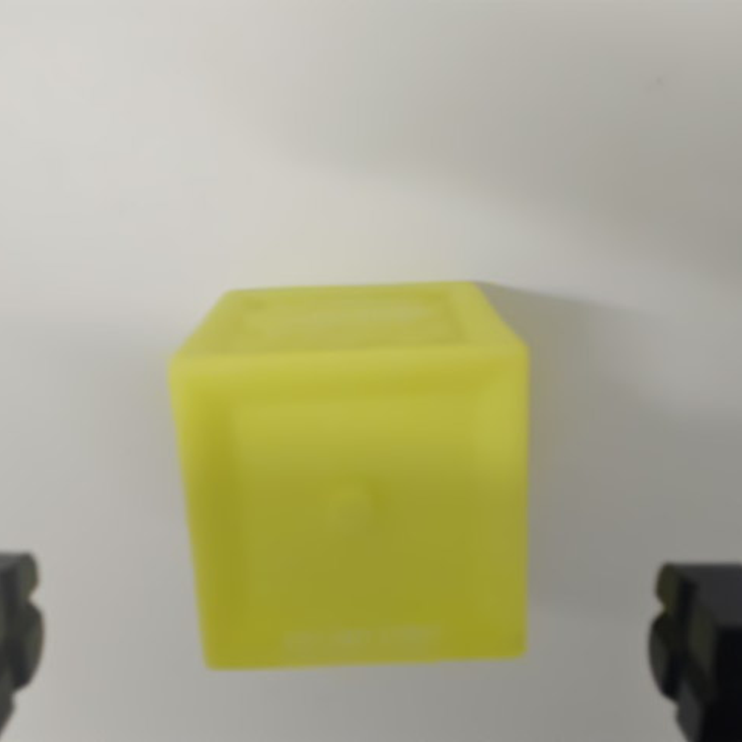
> Quick check: width of the yellow cube? I need it in centimetres. Return JSON.
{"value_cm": 5.4}
